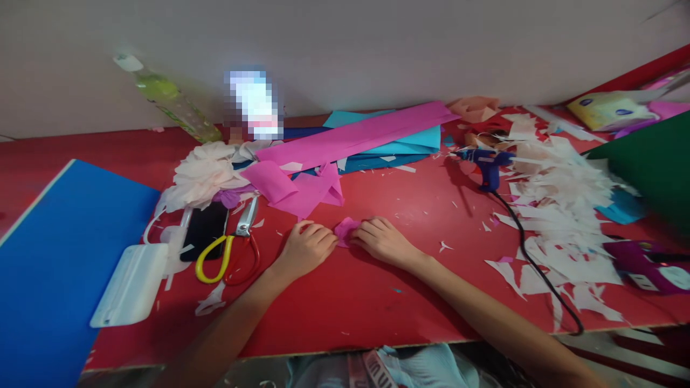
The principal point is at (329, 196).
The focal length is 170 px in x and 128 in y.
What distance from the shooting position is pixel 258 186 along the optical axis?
0.373 metres

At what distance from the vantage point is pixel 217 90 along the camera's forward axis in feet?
1.194

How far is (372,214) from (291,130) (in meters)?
0.332

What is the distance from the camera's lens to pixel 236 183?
367 mm

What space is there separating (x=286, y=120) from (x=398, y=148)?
0.994ft

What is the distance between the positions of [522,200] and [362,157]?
36.1 cm

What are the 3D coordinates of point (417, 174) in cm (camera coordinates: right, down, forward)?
(20.5, -6.7, 39.3)

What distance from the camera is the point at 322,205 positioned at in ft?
1.176

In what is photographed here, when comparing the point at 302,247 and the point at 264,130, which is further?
the point at 264,130

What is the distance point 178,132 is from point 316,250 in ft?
1.949

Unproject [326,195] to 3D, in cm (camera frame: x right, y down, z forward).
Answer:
(-0.5, -0.1, 36.3)

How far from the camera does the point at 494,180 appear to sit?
344mm

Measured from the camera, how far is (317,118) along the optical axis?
1.451 feet

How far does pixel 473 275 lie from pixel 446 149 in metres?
0.370

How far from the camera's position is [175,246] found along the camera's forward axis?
0.320m

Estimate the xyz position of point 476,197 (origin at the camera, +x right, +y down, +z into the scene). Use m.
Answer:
(0.319, 0.004, 0.367)

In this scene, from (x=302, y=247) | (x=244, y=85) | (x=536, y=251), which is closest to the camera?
(x=302, y=247)

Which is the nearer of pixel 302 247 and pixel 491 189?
pixel 302 247

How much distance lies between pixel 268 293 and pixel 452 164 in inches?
20.01

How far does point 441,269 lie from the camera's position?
0.261m

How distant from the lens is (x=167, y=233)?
0.327m

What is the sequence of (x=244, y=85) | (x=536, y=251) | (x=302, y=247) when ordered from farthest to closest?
(x=244, y=85), (x=536, y=251), (x=302, y=247)

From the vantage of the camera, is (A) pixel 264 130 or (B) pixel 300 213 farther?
(A) pixel 264 130
